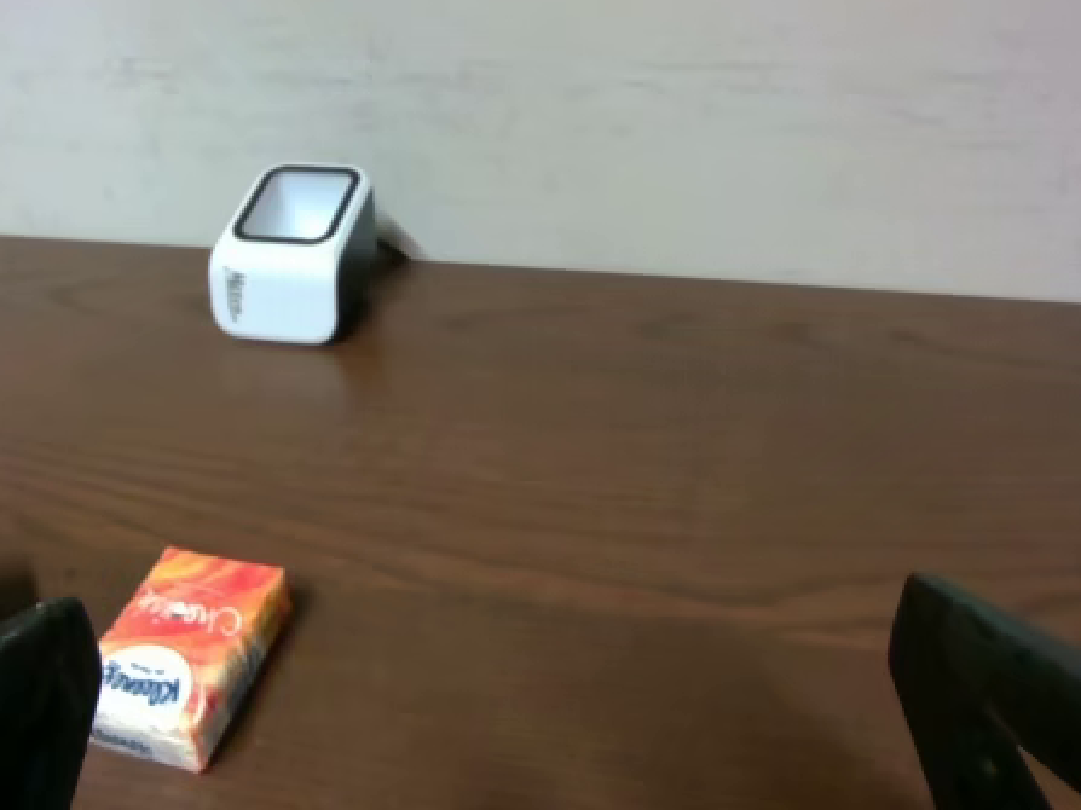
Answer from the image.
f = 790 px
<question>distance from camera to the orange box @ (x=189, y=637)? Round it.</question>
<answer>That's 0.27 m.</answer>
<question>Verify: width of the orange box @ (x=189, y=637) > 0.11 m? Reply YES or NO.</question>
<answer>NO.</answer>
